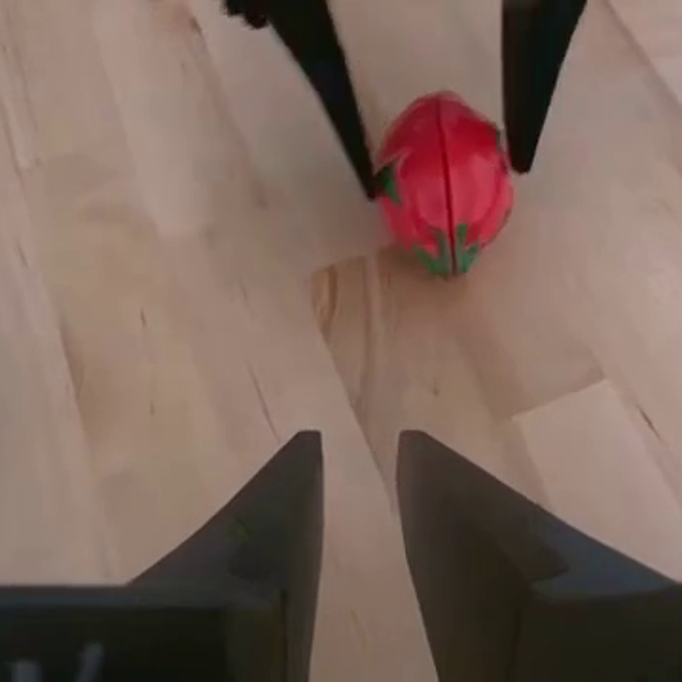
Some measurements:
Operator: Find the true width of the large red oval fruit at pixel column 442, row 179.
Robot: 2.0 inches
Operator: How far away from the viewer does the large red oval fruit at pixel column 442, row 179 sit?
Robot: 7.9 inches
